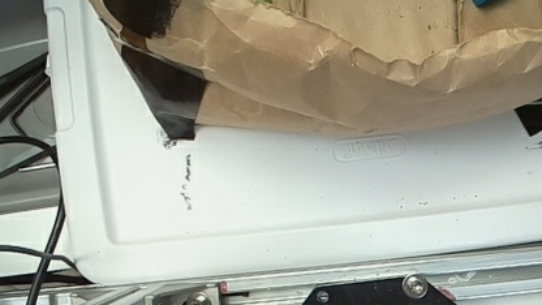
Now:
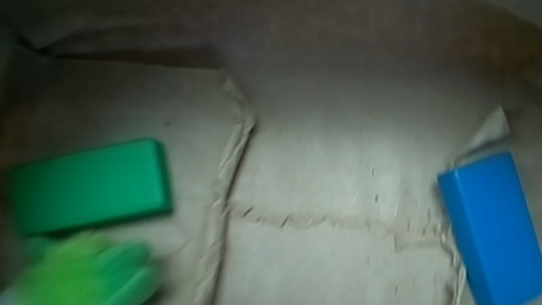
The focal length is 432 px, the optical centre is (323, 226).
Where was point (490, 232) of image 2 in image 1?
out of view
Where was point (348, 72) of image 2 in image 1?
out of view
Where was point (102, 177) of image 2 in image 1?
out of view
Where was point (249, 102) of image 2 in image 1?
out of view
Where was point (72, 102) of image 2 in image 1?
out of view
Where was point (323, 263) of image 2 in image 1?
out of view
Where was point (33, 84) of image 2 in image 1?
out of view
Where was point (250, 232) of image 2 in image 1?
out of view
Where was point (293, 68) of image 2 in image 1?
out of view
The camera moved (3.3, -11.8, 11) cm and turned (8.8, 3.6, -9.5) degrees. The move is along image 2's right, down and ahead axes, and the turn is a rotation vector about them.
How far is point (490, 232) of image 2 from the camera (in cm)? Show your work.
Same point in image 1: out of view, so can't triangulate
Depth by eye: about 17.4 cm
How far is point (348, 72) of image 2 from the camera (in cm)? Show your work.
Same point in image 1: out of view, so can't triangulate
Depth by eye: about 19.2 cm
